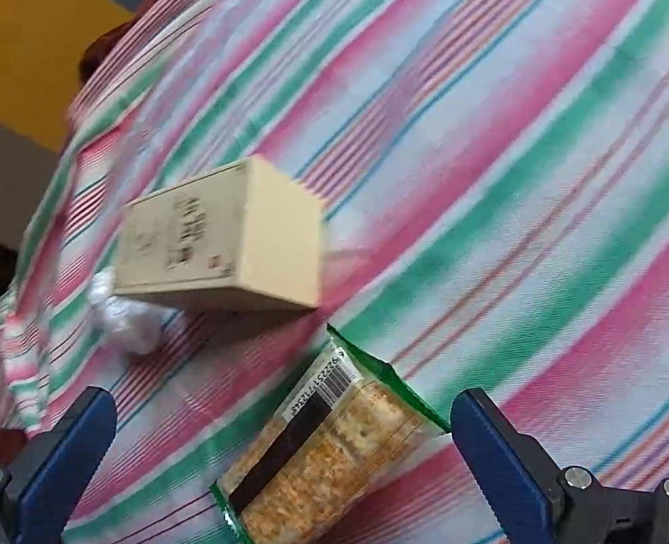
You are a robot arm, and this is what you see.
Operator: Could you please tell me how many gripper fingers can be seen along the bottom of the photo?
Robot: There are two gripper fingers in view.
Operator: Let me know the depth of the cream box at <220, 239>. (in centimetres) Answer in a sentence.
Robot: It's roughly 13.1cm from the lens.
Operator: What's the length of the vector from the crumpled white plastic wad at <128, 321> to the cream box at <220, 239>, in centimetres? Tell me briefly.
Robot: About 9.9cm, straight-line.
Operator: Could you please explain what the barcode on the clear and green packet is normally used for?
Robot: It is normally scanned to identify the product, for example at a shop checkout.
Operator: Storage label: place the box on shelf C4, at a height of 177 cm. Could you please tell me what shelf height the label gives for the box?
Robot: 177 cm
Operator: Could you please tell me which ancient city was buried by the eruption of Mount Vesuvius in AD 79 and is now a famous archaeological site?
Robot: The city was Pompeii, which was buried along with neighbouring towns such as Herculaneum.
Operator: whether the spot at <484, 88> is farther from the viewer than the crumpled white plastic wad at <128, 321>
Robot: No
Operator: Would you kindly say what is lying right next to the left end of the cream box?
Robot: A crumpled, shiny white wad is lying next to the left end of the cream box.
